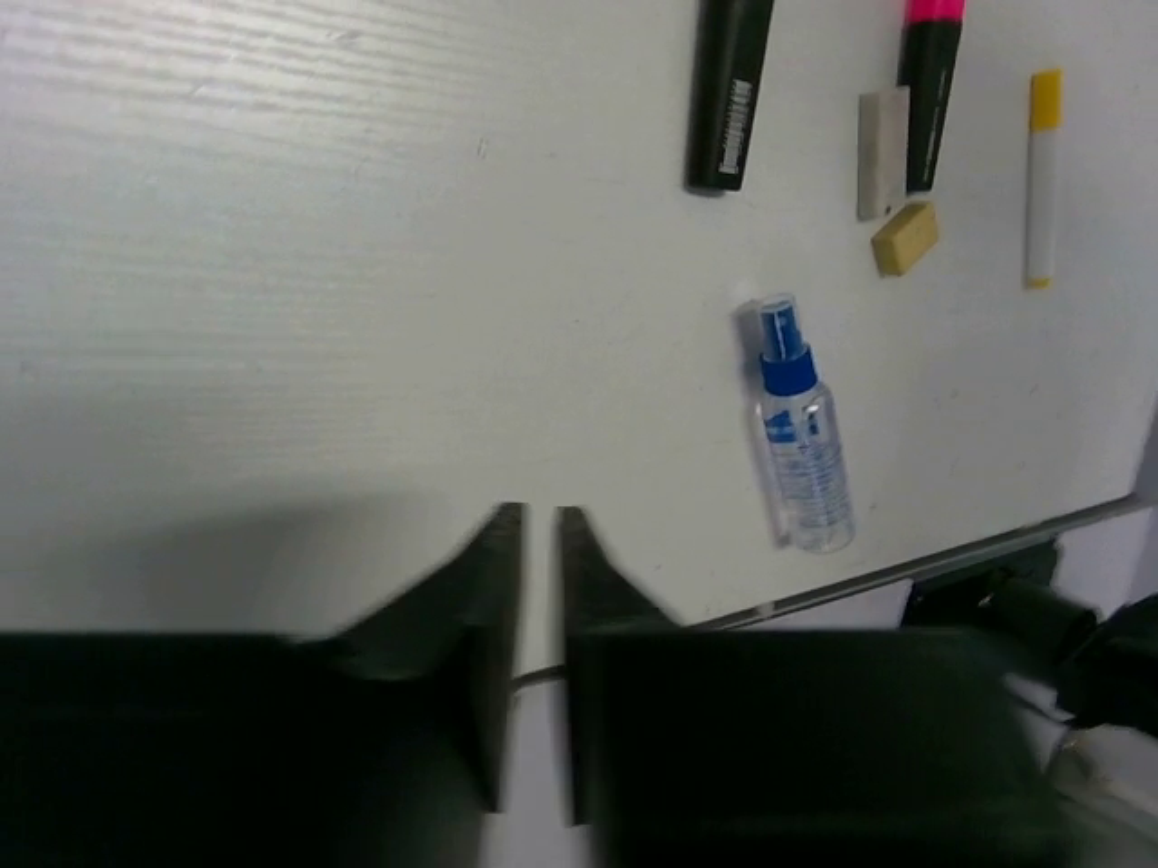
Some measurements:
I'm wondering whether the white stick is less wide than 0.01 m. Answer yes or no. No.
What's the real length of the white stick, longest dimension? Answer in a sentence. At its longest, the white stick measures roughly 0.054 m.
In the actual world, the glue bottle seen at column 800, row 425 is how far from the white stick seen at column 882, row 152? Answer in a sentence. The 3D distance between the glue bottle and the white stick comes to 0.128 m.
